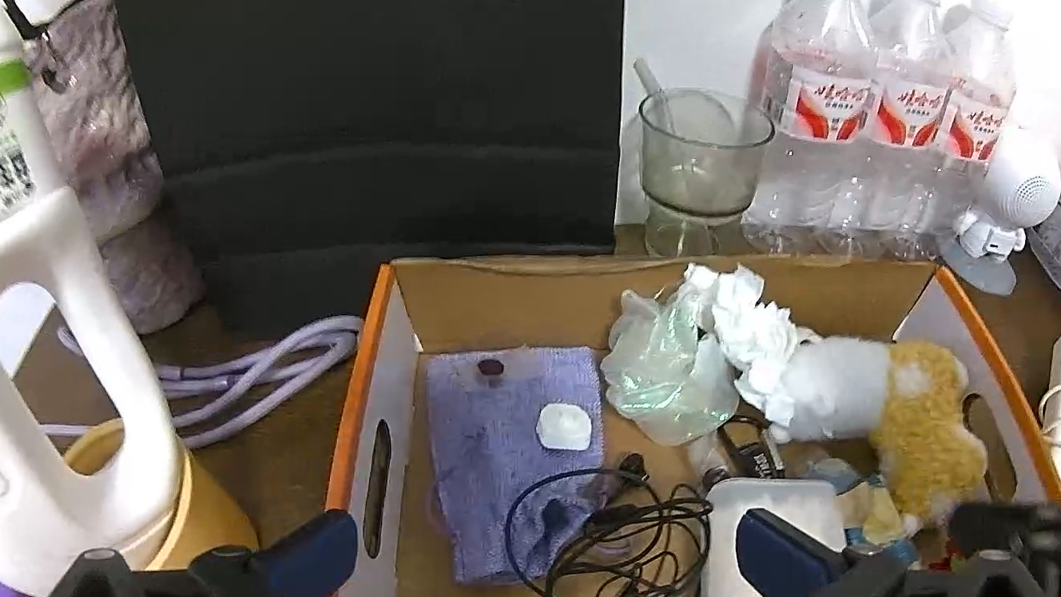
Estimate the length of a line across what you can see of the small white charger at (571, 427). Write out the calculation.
Physical span ≈ 2.8 cm
Endpoints: (536, 427), (592, 427)
Span in pixels = 592 - 536 = 56 px
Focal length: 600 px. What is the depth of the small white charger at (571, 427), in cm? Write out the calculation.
Depth = focal length * physical span / span in pixels = 600 * 2.8 / 56 = 30.0 cm
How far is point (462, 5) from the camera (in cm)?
22.3
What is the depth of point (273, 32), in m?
0.23
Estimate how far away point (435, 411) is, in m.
0.32
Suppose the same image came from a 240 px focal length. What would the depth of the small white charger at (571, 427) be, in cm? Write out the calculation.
Depth = focal length * physical span / span in pixels = 240 * 2.8 / 56 = 12.0 cm
